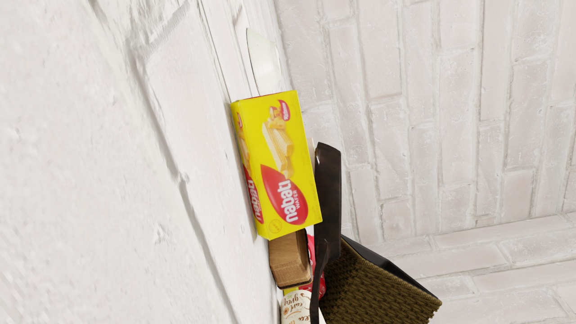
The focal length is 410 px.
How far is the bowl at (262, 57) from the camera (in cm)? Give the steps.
Opposite edges: (250, 28), (264, 95)
Actual size ~ 16.3 cm
Size in the image = sqrt((264 - 250)**2 + (95 - 28)**2) = 68 px
Depth = focal length * actual size / size in the image = 410 * 16.3 / 68 = 98.3 cm
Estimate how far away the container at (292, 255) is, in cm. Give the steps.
Opposite edges: (286, 234), (293, 287)
Actual size ~ 9.1 cm
Size in the image = sqrt((293 - 286)**2 + (287 - 234)**2) = 53 px
Depth = focal length * actual size / size in the image = 410 * 9.1 / 53 = 70.4 cm
